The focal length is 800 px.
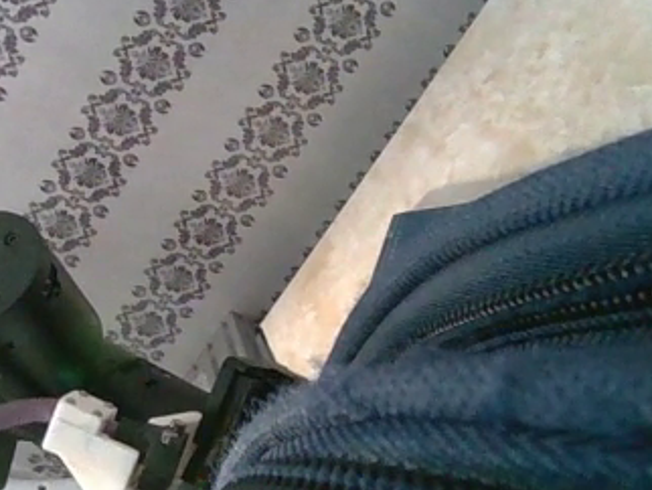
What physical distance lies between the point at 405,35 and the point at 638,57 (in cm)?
27.3

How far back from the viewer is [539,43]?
0.61m

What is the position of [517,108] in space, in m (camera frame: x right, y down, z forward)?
(0.135, -0.098, 0.600)

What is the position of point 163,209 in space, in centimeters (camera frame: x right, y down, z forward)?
(-15.9, -3.5, 76.3)

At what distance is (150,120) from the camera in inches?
28.38

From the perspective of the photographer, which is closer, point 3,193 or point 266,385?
point 266,385

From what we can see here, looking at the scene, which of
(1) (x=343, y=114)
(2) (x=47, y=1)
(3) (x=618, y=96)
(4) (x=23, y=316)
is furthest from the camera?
(1) (x=343, y=114)

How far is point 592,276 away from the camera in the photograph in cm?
7.5

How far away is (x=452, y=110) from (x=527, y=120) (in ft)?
0.31

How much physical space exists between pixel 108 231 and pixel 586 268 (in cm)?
72.0

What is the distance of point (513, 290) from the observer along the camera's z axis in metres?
0.08

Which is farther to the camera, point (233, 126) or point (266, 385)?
point (233, 126)

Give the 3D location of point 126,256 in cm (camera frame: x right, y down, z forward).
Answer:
(-19.8, 1.1, 77.3)

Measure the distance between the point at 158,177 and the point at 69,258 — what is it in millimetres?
121

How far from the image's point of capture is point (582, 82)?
0.56 meters

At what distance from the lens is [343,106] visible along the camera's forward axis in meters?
0.77

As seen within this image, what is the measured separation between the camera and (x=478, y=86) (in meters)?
0.65

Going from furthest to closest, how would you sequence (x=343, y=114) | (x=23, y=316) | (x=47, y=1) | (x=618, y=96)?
(x=343, y=114), (x=47, y=1), (x=618, y=96), (x=23, y=316)

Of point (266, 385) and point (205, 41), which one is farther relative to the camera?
point (205, 41)

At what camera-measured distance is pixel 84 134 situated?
707mm

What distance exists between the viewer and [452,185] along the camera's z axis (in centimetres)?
62.2

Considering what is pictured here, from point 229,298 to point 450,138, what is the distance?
0.981ft

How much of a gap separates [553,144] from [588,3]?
11.3cm
